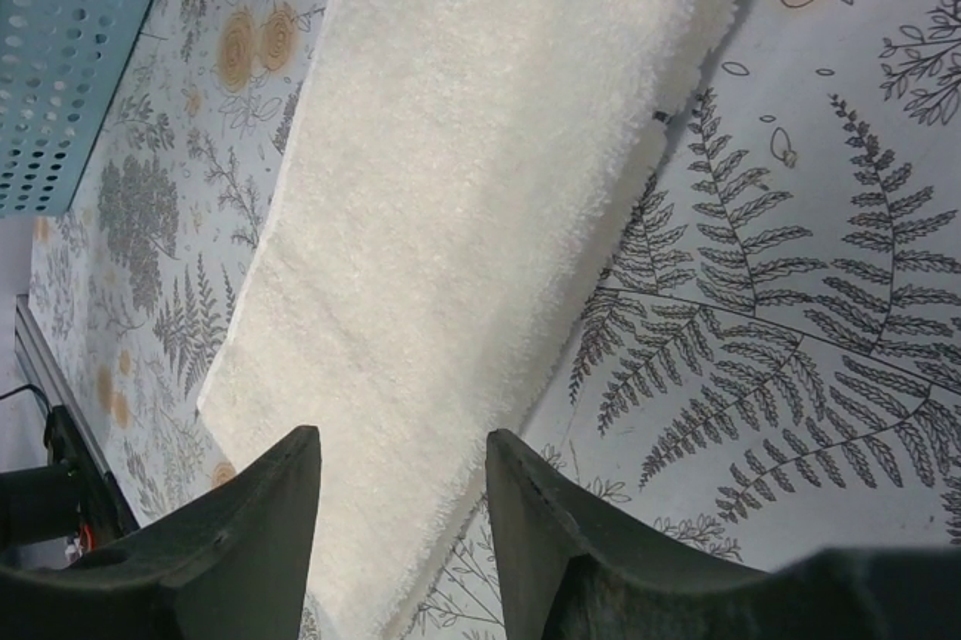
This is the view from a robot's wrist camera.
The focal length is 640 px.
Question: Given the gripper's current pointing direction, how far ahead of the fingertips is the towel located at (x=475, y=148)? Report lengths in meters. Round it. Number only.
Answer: 0.11

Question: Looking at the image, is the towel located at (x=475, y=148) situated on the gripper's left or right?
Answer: right

